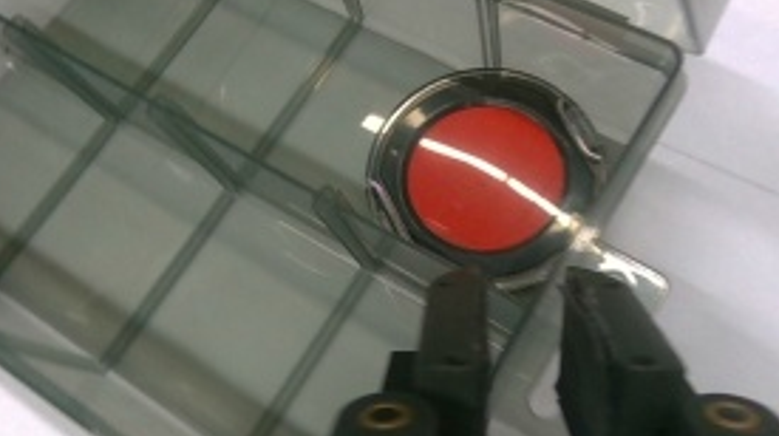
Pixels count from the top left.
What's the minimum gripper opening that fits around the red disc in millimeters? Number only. 40
